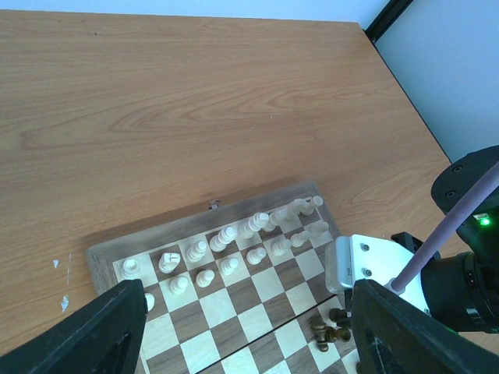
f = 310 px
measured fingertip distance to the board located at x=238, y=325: 232 mm.
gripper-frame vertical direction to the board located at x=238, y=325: Down.
